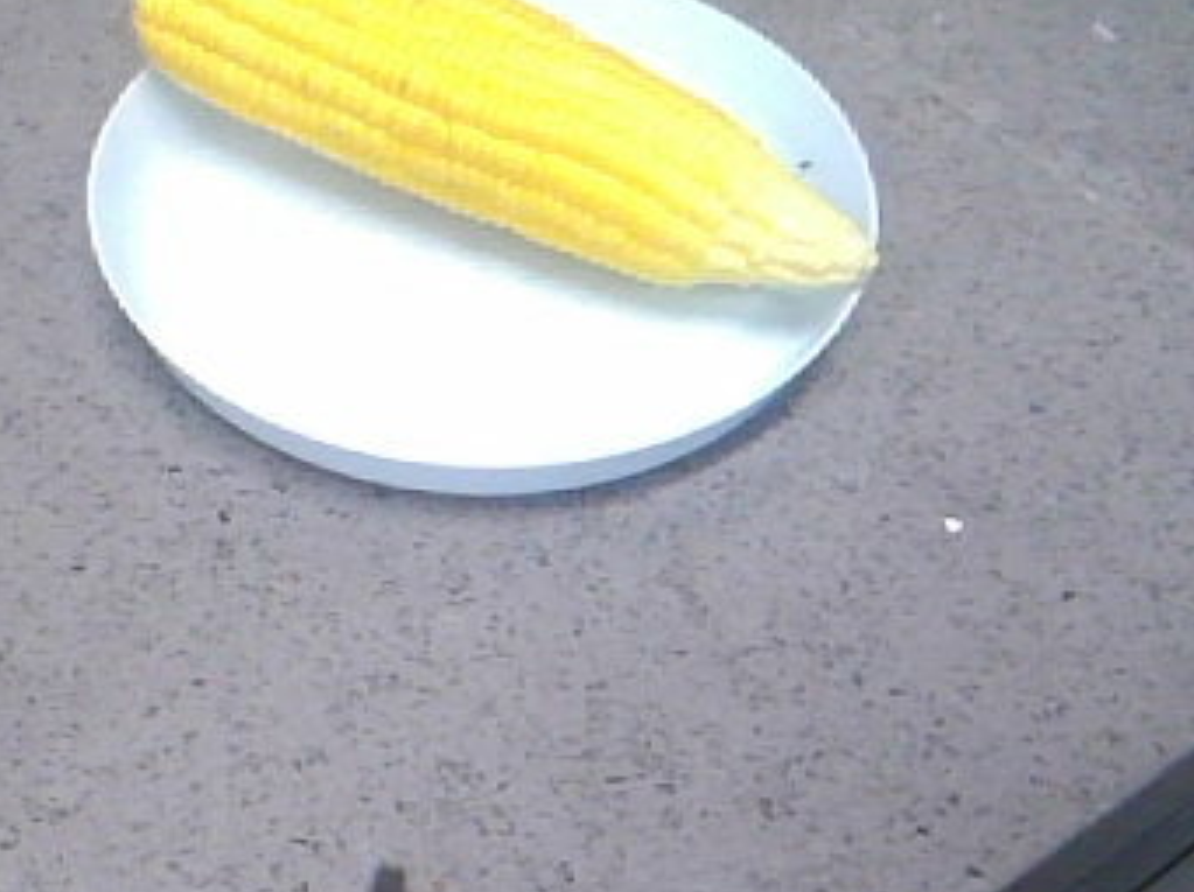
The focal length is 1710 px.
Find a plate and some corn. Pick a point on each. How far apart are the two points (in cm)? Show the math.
Plate: at (383, 337), depth ≈ 39.5 cm
Corn: at (337, 40), depth ≈ 38.5 cm
Gap across the image ≈ 6.5 cm
Depth gap = 39.5 - 38.5 = 1.0 cm
Total distance = sqrt(gap across the image^2 + depth gap^2) = sqrt(6.5^2 + 1.0^2) = 6.6 cm
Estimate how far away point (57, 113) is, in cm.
45.3
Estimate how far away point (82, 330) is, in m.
0.403
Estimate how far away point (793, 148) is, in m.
0.424
